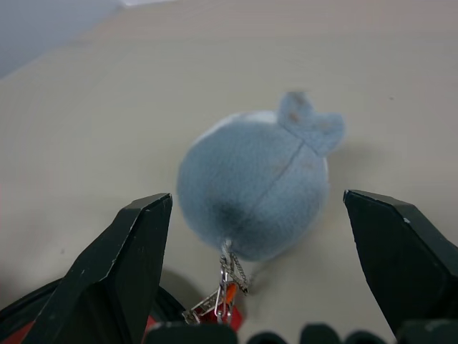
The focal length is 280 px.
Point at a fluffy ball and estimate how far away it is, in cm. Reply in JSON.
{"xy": [254, 188], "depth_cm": 12.3}
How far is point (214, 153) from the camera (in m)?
0.13
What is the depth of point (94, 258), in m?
0.06
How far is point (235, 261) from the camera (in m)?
0.14
